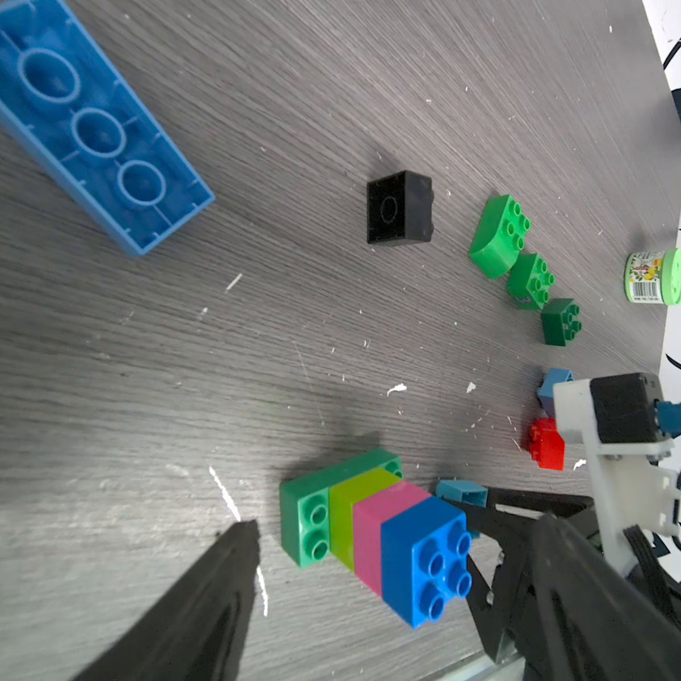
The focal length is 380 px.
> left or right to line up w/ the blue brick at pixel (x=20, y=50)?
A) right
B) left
B
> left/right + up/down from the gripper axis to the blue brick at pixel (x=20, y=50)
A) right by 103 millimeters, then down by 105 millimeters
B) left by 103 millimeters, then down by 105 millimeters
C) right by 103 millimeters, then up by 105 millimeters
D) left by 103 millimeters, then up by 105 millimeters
D
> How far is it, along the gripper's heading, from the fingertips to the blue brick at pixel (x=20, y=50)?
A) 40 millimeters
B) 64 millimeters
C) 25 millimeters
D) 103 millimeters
B
